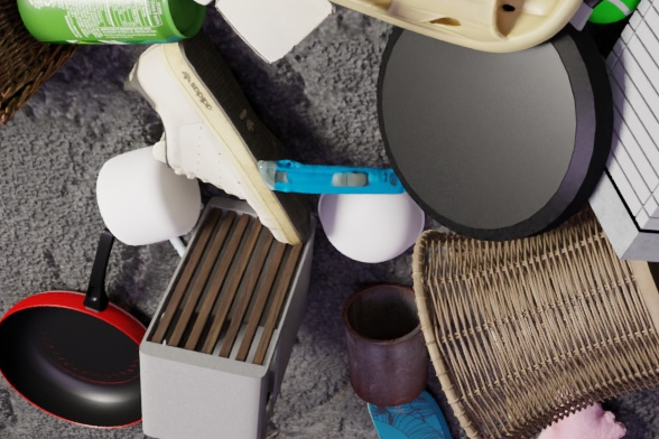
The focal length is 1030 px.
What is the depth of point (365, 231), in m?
1.015
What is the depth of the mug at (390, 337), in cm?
110.9
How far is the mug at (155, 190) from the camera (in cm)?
103.2
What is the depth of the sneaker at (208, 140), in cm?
97.8
